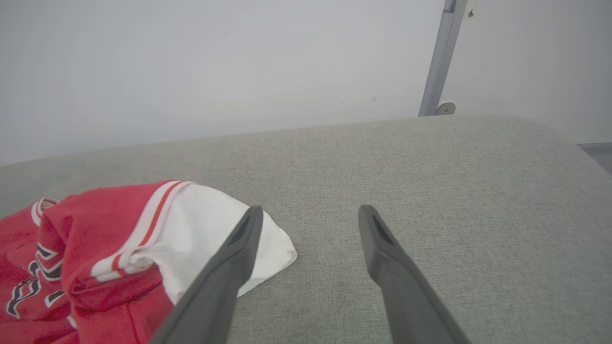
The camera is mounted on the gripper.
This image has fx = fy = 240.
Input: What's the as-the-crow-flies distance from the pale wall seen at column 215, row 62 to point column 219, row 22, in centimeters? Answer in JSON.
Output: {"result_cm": 7.2}
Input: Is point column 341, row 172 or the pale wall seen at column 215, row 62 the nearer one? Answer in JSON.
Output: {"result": "point column 341, row 172"}
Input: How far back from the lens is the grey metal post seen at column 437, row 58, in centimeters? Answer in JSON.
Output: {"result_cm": 46.7}
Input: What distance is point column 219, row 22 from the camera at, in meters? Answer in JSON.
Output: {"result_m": 0.403}
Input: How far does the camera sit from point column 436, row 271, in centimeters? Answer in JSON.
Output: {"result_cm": 19.2}
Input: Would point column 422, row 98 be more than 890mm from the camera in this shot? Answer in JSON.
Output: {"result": false}
